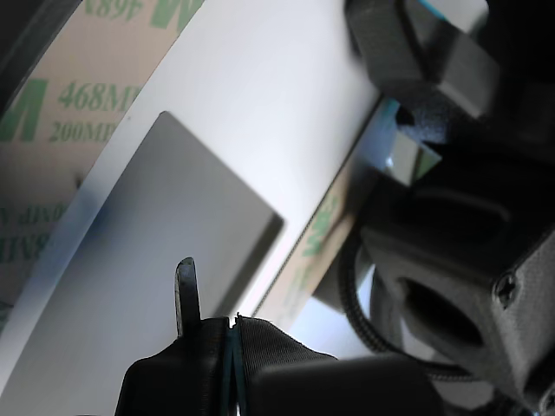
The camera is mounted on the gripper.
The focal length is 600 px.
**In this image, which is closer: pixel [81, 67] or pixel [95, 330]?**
Depth-wise, of pixel [81, 67] and pixel [95, 330], the nearer is pixel [81, 67].

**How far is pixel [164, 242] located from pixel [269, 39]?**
The distance of pixel [164, 242] from pixel [269, 39] is about 59 mm.

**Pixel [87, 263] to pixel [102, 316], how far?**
The estimated distance from pixel [102, 316] to pixel [87, 263] is 19 mm.

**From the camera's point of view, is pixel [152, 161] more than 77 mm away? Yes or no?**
yes

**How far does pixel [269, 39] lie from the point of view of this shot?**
Seen from the camera, pixel [269, 39] lies at a depth of 148 mm.

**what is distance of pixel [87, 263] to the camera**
From where the picture was taken, pixel [87, 263] is about 130 mm away.

